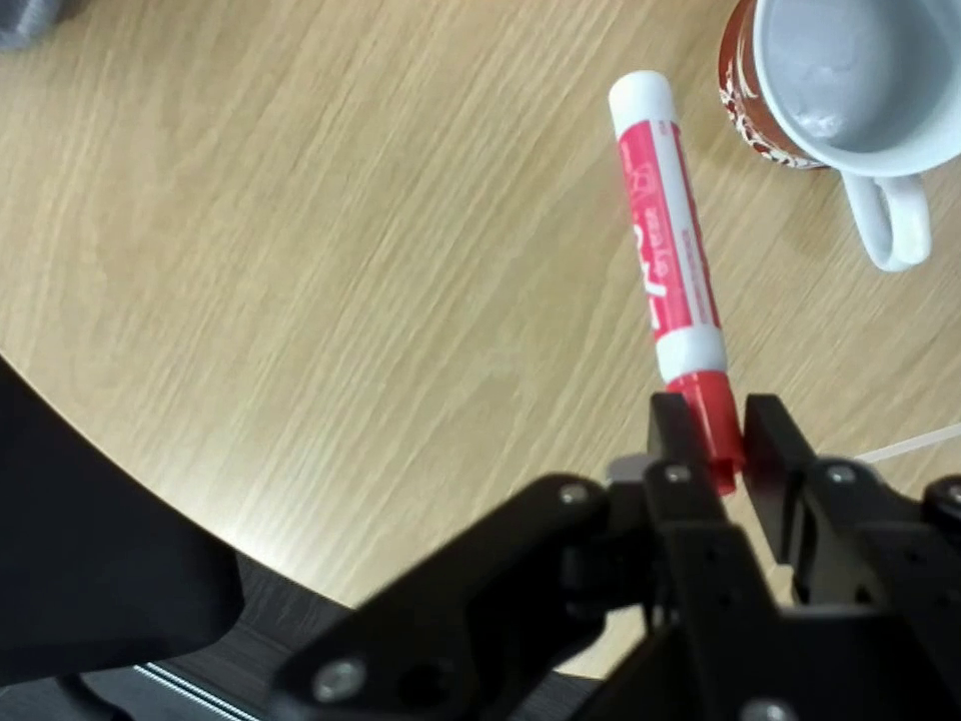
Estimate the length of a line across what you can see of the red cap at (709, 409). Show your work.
Physical size ~ 2.4 cm
Opposite edges: (692, 374), (739, 470)
Size in pixels = sqrt((739 - 692)**2 + (470 - 374)**2) = 107 px
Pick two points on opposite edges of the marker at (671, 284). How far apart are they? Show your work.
Physical size ~ 1.6 cm
Opposite edges: (646, 290), (709, 277)
Size in pixels = sqrt((709 - 646)**2 + (290 - 277)**2) = 64 px
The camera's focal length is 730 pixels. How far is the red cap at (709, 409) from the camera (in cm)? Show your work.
Depth = focal length * physical size / size in pixels = 730 * 2.4 / 107 = 16.4 cm
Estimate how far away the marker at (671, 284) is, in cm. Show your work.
Depth = focal length * physical size / size in pixels = 730 * 1.6 / 64 = 18.2 cm
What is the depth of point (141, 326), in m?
0.383
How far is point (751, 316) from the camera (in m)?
0.360
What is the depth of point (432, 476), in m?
0.394
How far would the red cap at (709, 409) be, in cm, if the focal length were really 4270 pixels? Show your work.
Depth = focal length * physical size / size in pixels = 4270 * 2.4 / 107 = 95.8 cm
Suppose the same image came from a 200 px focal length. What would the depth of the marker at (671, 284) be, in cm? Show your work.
Depth = focal length * physical size / size in pixels = 200 * 1.6 / 64 = 5.0 cm
